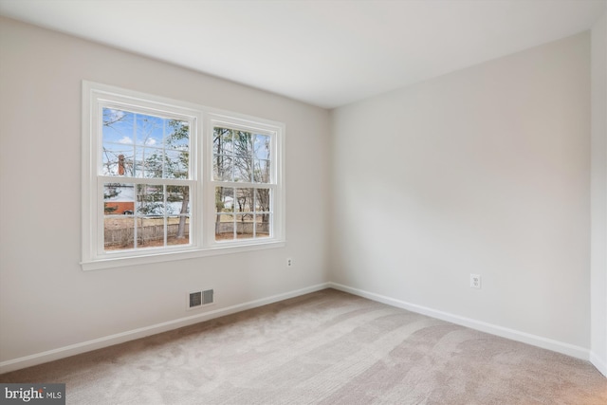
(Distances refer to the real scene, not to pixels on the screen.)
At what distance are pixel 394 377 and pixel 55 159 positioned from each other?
3000 mm

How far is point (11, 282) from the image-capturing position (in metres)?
2.18

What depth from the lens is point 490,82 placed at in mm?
2811

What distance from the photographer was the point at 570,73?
2.40m

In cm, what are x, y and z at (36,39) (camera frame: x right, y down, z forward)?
(-201, -123, 227)

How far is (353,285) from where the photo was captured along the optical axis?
404cm

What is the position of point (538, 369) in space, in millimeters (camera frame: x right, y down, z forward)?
(1706, 1213, 2197)

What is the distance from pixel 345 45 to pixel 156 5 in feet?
4.71

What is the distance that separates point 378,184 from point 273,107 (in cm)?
161

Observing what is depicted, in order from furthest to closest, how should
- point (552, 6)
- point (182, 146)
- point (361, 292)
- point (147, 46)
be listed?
point (361, 292) → point (182, 146) → point (147, 46) → point (552, 6)

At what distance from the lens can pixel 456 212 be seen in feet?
10.0

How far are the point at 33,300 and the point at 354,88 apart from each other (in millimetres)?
3545

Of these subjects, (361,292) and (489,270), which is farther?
(361,292)

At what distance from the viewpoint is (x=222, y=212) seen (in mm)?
3352

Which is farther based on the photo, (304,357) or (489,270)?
(489,270)

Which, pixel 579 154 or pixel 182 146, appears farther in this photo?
pixel 182 146

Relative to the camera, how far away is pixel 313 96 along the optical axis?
378cm

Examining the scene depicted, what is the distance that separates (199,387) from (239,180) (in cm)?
212

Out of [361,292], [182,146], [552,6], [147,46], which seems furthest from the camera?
[361,292]

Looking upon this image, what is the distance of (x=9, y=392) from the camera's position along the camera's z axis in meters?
1.90

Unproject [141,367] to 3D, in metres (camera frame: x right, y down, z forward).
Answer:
(-1.19, 1.21, 2.22)

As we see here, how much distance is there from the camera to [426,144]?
3.29 metres

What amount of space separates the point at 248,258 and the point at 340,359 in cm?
159
